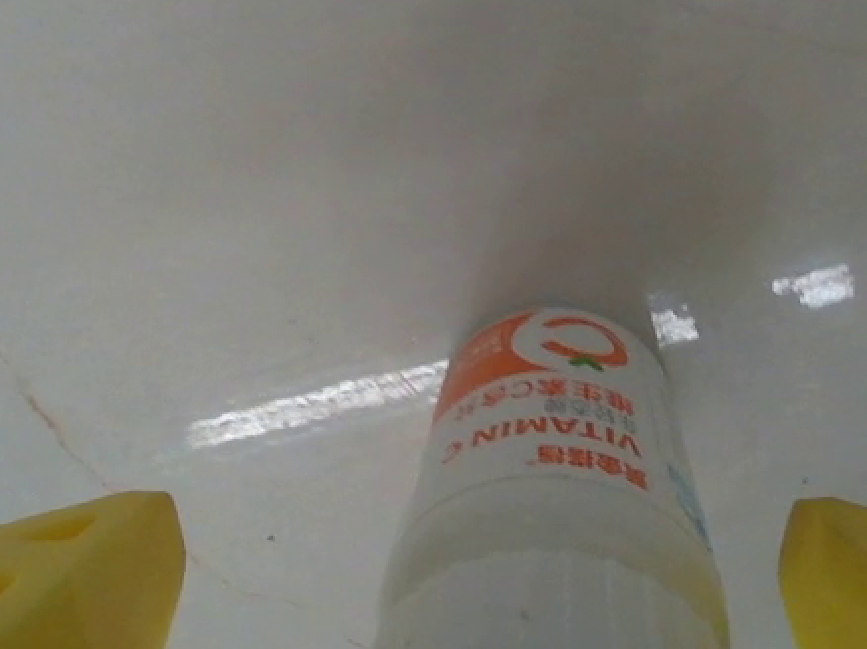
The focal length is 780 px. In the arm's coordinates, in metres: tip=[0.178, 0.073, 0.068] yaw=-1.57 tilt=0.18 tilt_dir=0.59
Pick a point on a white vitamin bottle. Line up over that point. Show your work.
White vitamin bottle: pixel (553, 574)
Where the gripper would land: (482, 533)
Error right in the image ≈ 0.008 m
Error up in the image ≈ 0.005 m (as if seen from straight overhead; perspective puts the point's pixel below the landing spot)
Image right, in the arm's axes = (cos(yaw), sin(yaw)) = (cos(-1.57), sin(-1.57)) = (0.001, -1.000)
Image up, in the arm's axes = (-sin(yaw), cos(yaw)) = (1.000, 0.001)
Move = error right × image right + error up × image up = 0.008 × (0.001, -1.000) + 0.005 × (1.000, 0.001) = (0.005, -0.008) m
Target = tip + move = (0.178, 0.073) + (0.005, -0.008) = (0.183, 0.065) m
Distance to move = √(0.005² + (-0.008)²) = 0.009 m
Lined up before moving (within 0.02 m)? 0.009 < 0.02, so yes
